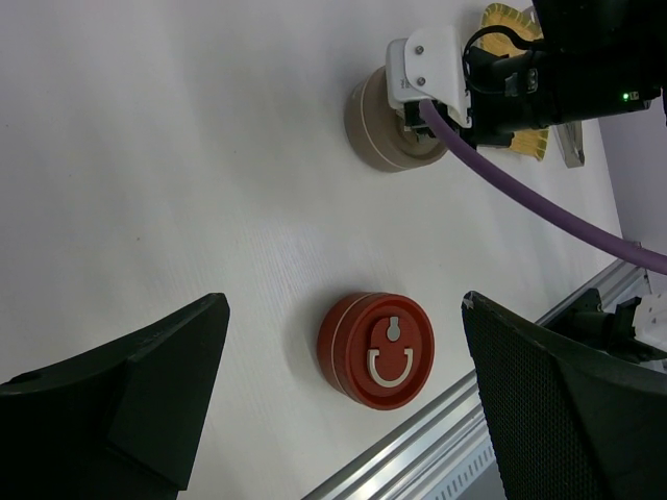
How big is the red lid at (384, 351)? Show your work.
Real size: about 12.3 cm
Edges: (318, 351), (433, 351)
Size in pixels = 433 - 318 = 115 px
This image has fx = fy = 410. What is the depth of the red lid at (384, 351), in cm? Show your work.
Distance from the camera = focal length * real size / size in pixels = 410 * 12.3 / 115 = 43.9 cm
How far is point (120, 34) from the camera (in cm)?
34.1
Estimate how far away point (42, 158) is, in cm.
30.9
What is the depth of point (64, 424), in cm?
6.5
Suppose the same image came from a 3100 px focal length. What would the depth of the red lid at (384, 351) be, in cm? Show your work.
Distance from the camera = focal length * real size / size in pixels = 3100 * 12.3 / 115 = 331.6 cm
